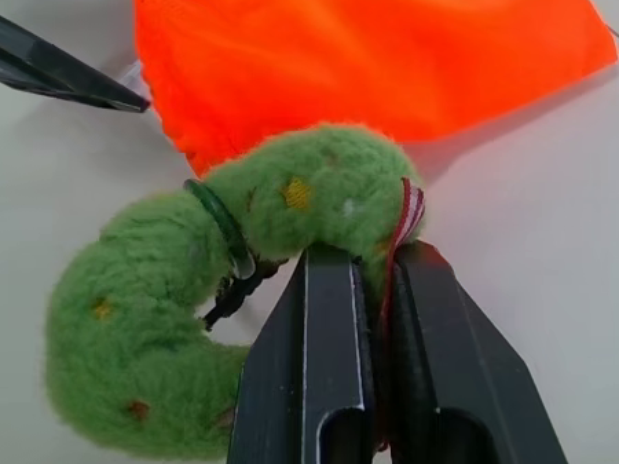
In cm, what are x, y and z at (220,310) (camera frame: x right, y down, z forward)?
(-2.0, 1.8, 12.3)

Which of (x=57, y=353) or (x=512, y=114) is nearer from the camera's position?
(x=57, y=353)

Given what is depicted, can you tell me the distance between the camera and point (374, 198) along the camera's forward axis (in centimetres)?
8.4

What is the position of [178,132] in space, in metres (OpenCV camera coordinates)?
(-0.042, -0.032, 0.173)

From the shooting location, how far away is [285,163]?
9.4 centimetres

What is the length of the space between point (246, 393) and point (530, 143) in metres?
0.186

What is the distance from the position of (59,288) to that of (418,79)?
150 mm

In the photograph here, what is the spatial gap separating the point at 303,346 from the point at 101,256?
4.4 cm

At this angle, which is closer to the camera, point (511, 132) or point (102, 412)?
point (102, 412)

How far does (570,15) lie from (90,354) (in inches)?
9.13

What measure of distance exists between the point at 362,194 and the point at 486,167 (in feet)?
0.459

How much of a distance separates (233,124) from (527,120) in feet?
0.414

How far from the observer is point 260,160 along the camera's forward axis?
98 mm

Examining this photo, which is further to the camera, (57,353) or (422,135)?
(422,135)

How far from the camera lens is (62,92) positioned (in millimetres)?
156

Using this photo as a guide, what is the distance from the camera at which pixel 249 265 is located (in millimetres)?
103

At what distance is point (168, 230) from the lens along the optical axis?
9.5cm

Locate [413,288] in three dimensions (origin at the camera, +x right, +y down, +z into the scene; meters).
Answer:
(0.015, 0.008, 0.078)

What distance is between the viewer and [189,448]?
84 millimetres

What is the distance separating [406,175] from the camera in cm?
8.8

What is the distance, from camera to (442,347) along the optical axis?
66 mm
